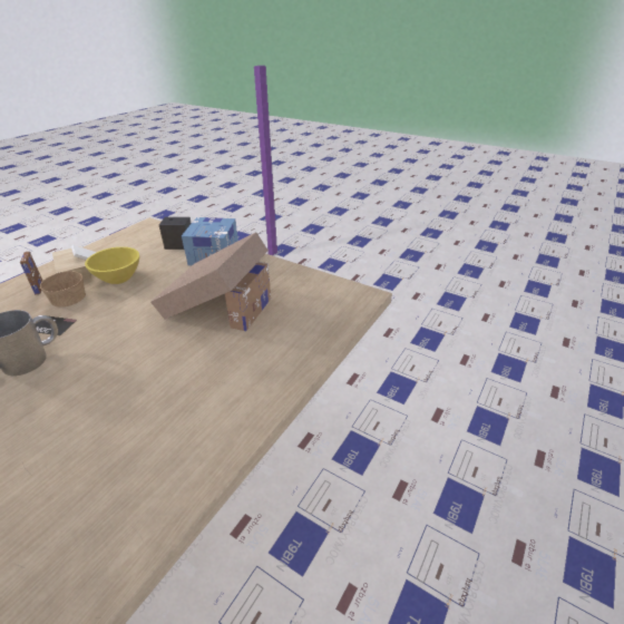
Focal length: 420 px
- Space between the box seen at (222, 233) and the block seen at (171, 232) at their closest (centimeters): 2.3
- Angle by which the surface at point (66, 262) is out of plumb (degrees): 90
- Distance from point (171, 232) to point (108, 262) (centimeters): 17.3
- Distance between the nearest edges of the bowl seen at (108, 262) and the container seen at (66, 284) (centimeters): 1.7
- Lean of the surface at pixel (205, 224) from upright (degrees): 90
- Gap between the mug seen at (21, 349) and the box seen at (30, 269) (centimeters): 20.2
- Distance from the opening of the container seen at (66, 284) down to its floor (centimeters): 4.1
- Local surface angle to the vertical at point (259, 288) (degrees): 0
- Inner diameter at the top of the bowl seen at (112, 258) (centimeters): 11.0
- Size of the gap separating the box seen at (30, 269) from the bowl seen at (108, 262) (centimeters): 10.9
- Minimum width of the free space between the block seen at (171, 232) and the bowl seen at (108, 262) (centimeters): 10.3
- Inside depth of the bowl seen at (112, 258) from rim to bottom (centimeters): 4.9
